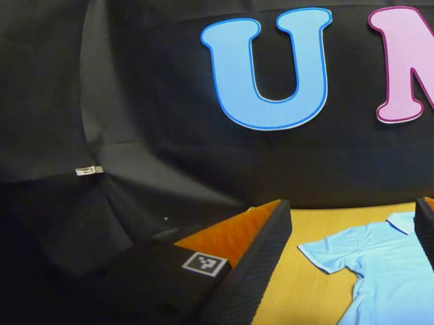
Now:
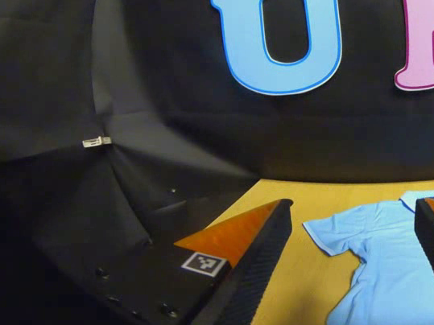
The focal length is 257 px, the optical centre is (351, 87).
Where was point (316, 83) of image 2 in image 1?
[303, 119]
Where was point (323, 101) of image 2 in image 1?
[310, 135]
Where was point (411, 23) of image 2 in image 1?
[391, 62]
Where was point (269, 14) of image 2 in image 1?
[258, 53]
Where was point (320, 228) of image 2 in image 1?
[315, 250]
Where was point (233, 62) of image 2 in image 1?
[224, 99]
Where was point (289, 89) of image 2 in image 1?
[278, 125]
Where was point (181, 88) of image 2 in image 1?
[172, 121]
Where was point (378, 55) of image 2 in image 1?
[360, 93]
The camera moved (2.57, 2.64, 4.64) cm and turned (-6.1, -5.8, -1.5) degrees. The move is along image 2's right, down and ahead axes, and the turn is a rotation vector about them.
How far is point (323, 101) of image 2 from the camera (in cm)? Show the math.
In image 1: (310, 135)
Lens distortion: too large to triangulate
Estimated depth: about 59.3 cm
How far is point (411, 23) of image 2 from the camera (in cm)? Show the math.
In image 1: (391, 62)
Lens distortion: too large to triangulate
Estimated depth: about 52.7 cm
